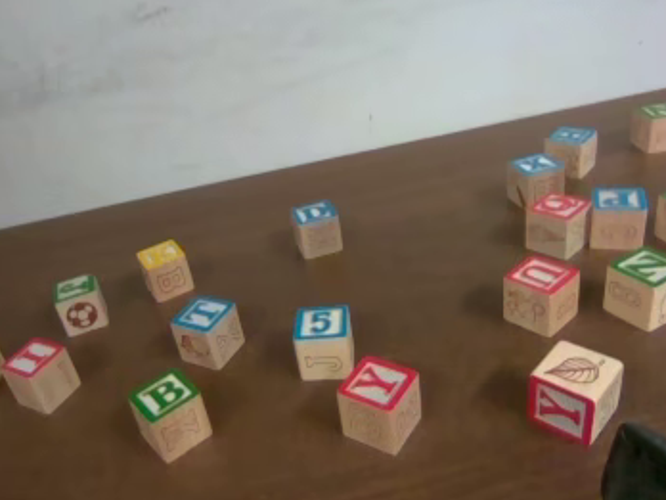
To center on the leaf drawing near <578, 368>, the arm must translate right.
In the pointing direction, the distance still to close between the jaws and the leaf drawing near <578, 368> is 16.1cm.
